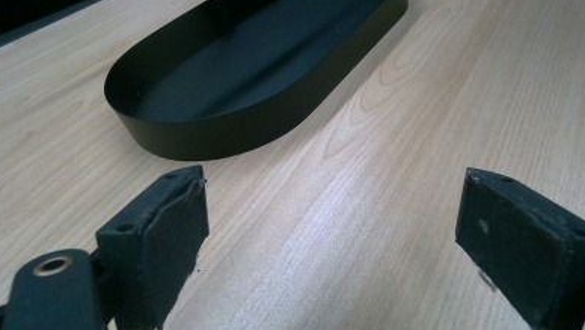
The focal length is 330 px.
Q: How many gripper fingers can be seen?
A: Two gripper fingers can be seen.
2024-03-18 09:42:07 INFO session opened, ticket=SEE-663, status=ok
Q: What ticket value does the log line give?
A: The ticket value is SEE-663.
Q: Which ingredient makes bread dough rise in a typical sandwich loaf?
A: Yeast.
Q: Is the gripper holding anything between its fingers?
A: No, nothing.
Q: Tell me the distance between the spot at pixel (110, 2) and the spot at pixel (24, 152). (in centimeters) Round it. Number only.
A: 31
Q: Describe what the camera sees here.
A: A black tray with a rounded end and low sides sits on a pale wood-grain surface. Two dark, worn gripper fingers reach in from the lower left and right, with nothing held between them. Light reflects softly off the surface in the middle.
